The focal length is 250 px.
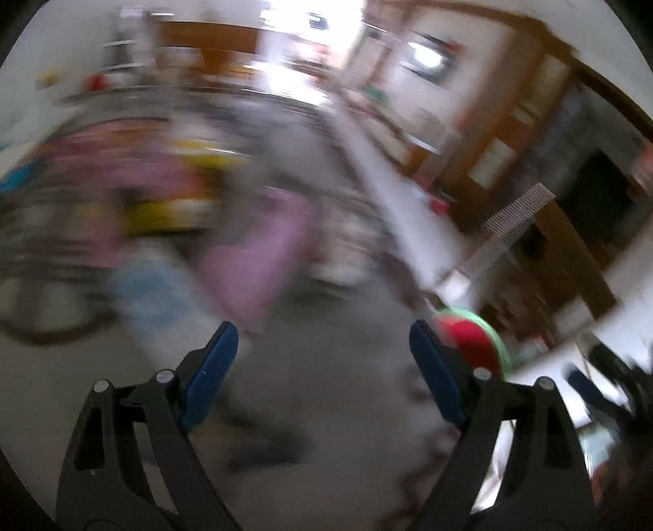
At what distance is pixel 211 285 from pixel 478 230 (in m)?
2.585

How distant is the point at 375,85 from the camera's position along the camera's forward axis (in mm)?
3274

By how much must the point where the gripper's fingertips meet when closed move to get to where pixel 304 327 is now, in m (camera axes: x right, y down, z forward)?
(-0.017, 0.026, 0.076)

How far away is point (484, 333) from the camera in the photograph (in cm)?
41.0

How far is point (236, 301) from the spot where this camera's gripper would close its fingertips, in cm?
8.1

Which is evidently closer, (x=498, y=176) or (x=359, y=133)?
(x=498, y=176)

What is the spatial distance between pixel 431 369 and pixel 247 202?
255 millimetres

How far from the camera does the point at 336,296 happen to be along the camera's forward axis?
239mm

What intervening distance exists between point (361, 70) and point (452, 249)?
368.4 cm

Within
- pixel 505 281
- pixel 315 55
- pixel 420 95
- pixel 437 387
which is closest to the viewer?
pixel 437 387

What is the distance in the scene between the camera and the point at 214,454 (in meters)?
0.116

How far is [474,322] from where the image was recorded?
1.347 feet

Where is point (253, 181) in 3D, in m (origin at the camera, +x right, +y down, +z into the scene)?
(-0.092, -0.096, 0.304)

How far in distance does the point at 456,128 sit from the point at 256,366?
2620mm

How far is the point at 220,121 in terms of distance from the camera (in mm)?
380

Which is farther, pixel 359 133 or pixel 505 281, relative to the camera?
pixel 359 133

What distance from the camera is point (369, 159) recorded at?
2.419 metres

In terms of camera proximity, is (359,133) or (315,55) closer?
(359,133)

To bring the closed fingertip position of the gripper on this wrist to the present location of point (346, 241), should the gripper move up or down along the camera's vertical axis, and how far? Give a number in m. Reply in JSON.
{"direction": "up", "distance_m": 0.048}

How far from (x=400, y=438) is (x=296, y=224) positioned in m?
0.211

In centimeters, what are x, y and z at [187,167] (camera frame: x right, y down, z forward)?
(-13.2, -8.4, 20.3)

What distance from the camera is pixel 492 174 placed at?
1.802 m

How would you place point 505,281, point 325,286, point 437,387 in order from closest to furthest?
point 437,387 → point 325,286 → point 505,281

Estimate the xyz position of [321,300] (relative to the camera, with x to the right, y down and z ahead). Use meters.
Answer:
(-0.003, 0.041, 0.230)

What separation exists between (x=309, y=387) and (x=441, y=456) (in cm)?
14.9

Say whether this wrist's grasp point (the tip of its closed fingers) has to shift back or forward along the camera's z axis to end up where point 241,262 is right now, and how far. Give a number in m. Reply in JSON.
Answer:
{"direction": "forward", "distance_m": 0.049}

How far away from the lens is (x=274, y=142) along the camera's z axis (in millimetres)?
388
